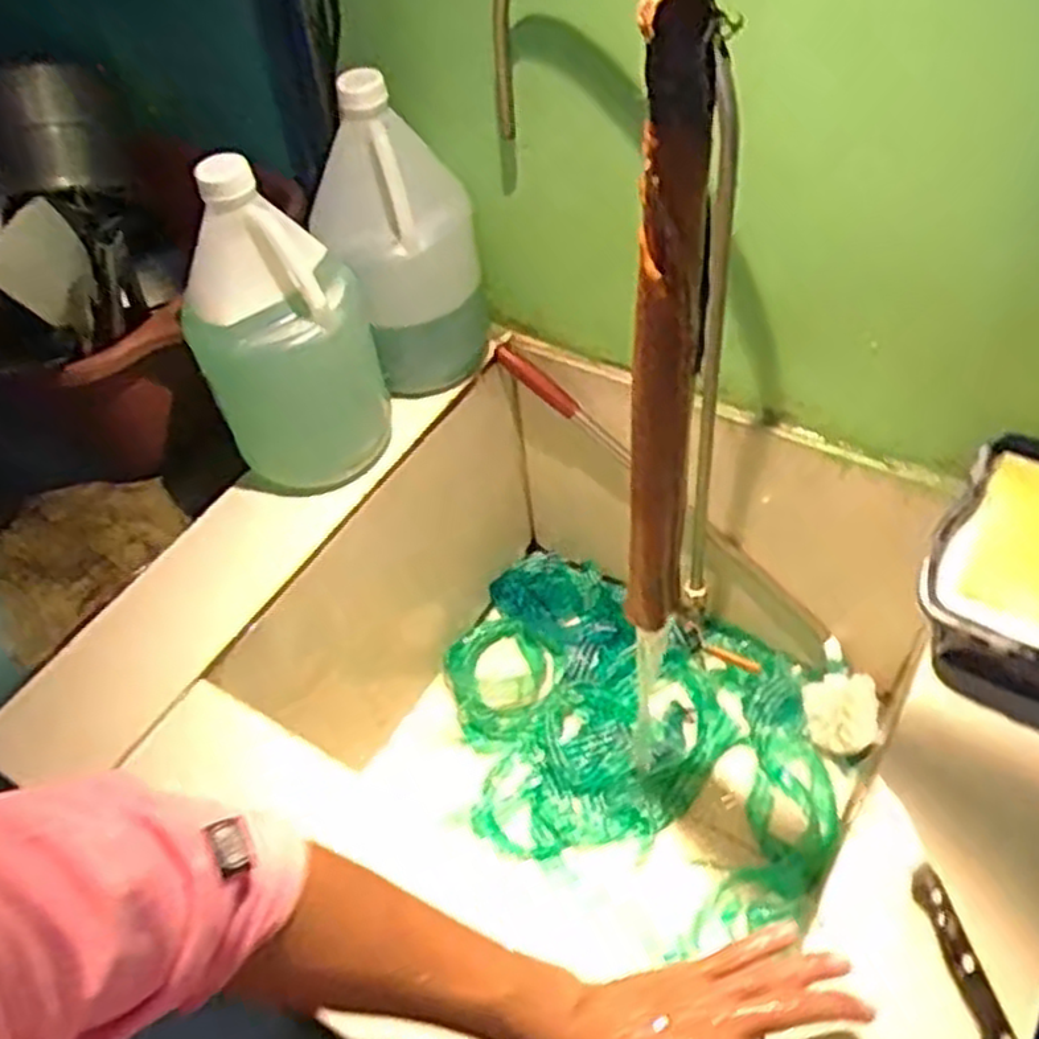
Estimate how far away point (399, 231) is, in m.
0.80
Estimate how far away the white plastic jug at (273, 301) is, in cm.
80.6
